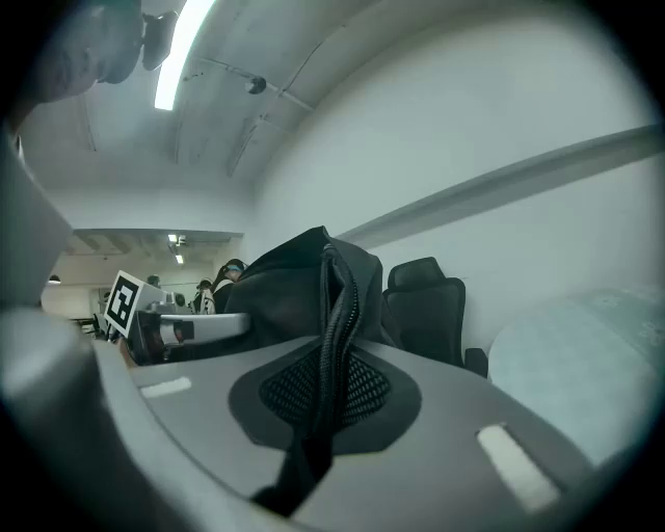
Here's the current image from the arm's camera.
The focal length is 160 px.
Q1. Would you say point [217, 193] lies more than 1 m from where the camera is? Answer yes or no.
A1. yes

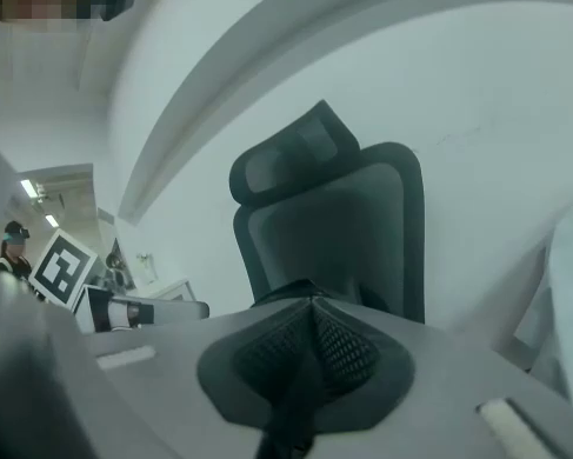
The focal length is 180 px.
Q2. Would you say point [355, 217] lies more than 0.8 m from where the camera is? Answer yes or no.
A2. no

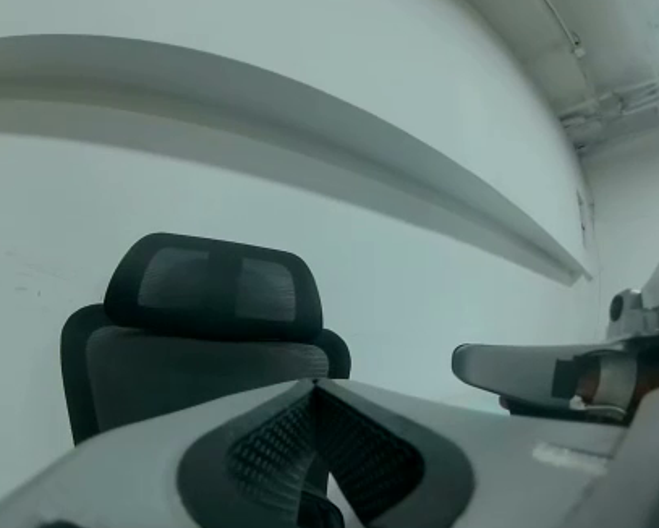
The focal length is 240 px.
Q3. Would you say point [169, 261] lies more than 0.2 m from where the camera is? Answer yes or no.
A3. yes

